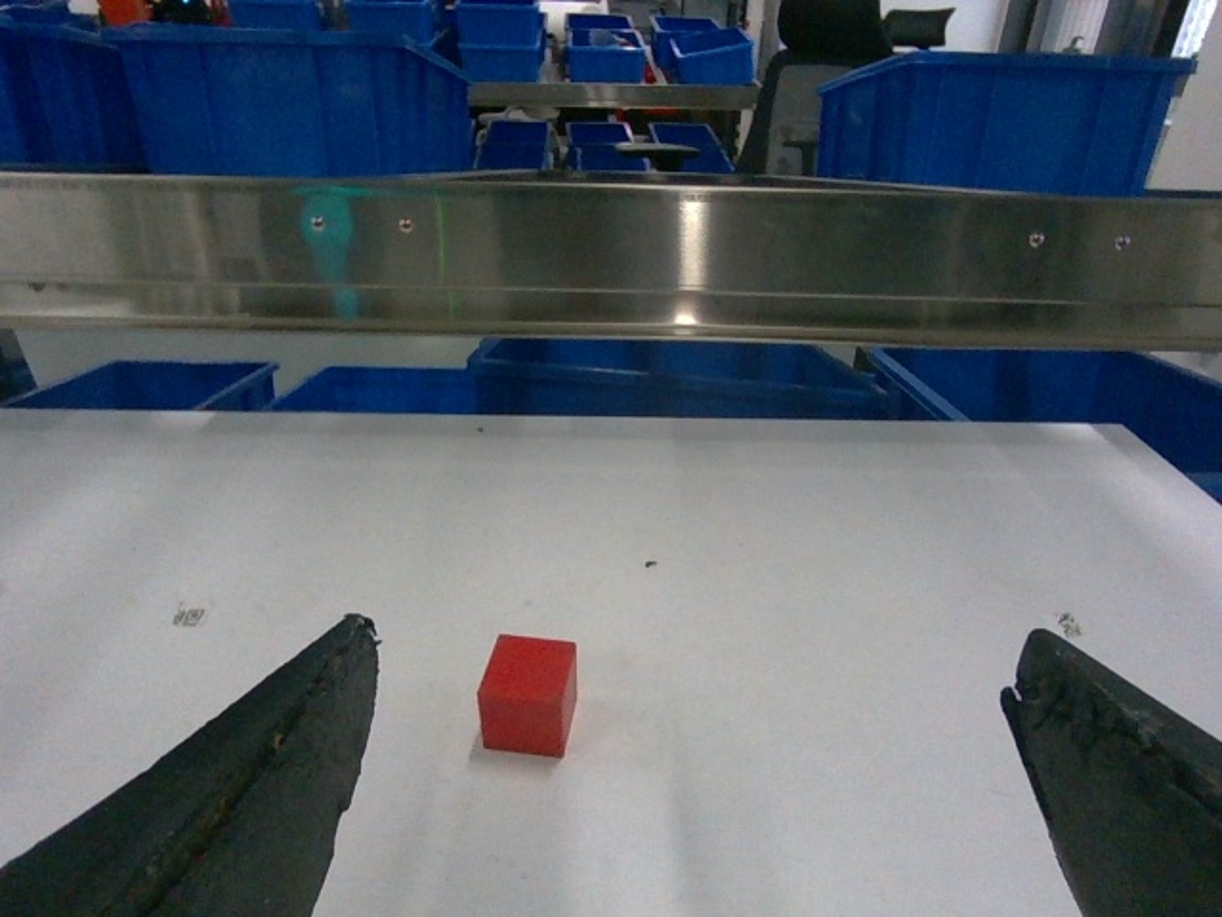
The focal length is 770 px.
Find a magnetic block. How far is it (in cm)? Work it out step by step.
Pixel: (529, 694)
Edge pixels: (520, 754), (534, 636)
Size in pixels = sqrt((534 - 520)^2 + (754 - 636)^2) = 119 px
True size: about 4.9 cm
Depth = focal length * true size / size in pixels = 770 * 4.9 / 119 = 31.7 cm
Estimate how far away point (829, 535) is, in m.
0.473
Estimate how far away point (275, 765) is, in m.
0.074
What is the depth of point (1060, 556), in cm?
46.0
